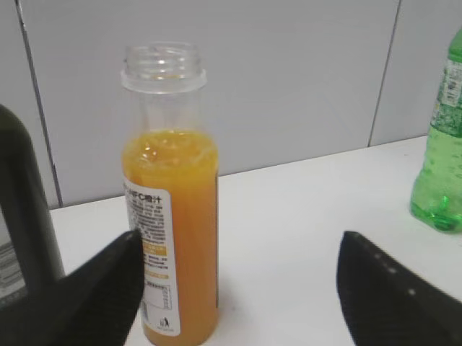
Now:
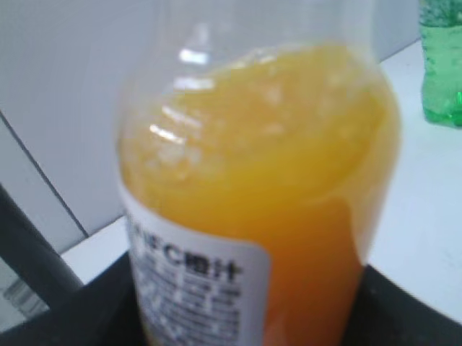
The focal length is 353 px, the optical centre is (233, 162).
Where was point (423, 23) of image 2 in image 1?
[434, 125]
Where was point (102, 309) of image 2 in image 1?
on the gripper
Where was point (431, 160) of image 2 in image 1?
[404, 249]
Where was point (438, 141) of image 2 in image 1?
[415, 234]
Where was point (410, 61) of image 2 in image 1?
[410, 153]
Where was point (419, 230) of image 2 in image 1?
hidden
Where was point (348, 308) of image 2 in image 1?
on the gripper
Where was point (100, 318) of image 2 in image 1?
on the gripper
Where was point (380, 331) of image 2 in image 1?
on the gripper
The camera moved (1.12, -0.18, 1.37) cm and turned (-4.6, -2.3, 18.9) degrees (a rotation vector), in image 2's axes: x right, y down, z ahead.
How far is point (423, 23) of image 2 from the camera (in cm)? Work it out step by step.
Match in image 1: (434, 125)
Lens distortion: small
With the camera's turn undone = (434, 125) rotated by (4.6, 2.3, -18.9) degrees = (428, 27)
Shift in x = 428 − 423 = 5 px, too small to triangulate
Estimated depth ≈ 30.9 cm
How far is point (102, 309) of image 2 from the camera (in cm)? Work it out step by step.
Match in image 1: it moves with the camera, so can't triangulate
Estimated depth ≈ 7.3 cm
